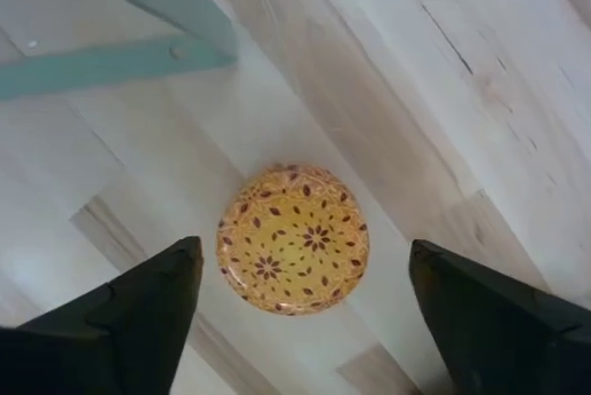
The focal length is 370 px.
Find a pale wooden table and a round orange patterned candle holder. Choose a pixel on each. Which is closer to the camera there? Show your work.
Pale wooden table: pixel (501, 110), depth ≈ 16.9 cm
Round orange patterned candle holder: pixel (294, 241), depth ≈ 14.7 cm
Compare the depths: 14.7 < 16.9
Closer: round orange patterned candle holder
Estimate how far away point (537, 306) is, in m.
0.067
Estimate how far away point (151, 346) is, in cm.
7.3
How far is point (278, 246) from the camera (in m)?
0.148
